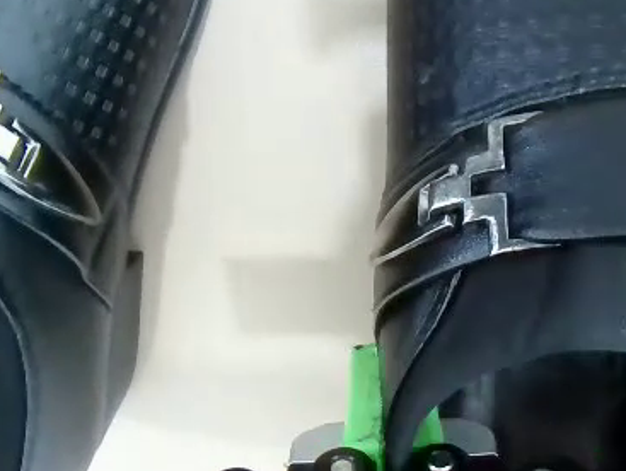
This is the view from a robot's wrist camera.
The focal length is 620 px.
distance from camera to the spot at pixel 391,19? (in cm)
Around 13.9 centimeters.
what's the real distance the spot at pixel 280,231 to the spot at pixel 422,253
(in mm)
Around 88 millimeters.
